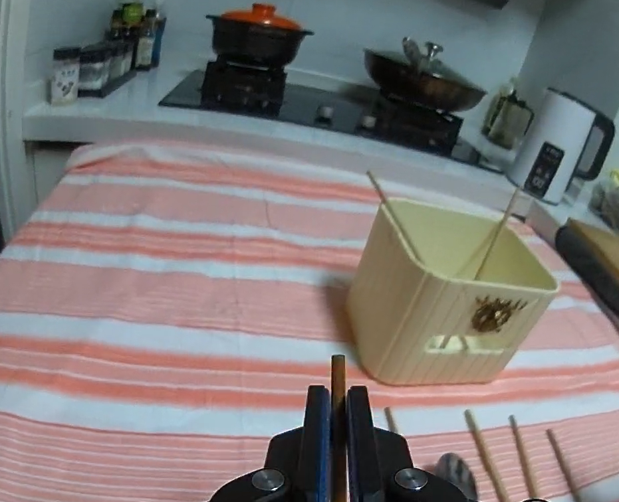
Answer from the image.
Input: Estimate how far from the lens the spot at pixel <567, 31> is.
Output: 37 inches.
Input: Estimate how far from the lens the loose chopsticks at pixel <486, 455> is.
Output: 12 inches.
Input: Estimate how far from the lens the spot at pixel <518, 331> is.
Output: 13 inches.
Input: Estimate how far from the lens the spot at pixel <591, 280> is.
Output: 23 inches.
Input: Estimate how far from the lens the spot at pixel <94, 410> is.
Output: 10 inches.
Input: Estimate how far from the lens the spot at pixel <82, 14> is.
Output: 28 inches.
